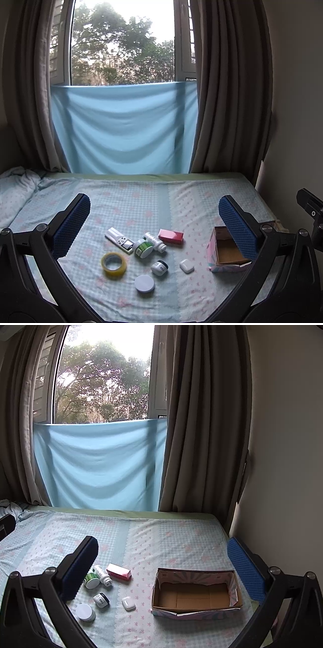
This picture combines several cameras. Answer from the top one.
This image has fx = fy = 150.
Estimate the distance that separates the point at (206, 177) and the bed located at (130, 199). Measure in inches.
20.9 inches.
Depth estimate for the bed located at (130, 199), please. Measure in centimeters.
84.8 centimeters.
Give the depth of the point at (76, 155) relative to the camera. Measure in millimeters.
1231 millimeters.
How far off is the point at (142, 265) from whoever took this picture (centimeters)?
50.6 centimeters.
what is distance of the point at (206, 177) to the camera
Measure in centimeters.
102.8 centimeters.
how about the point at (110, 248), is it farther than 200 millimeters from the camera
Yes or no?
Yes.
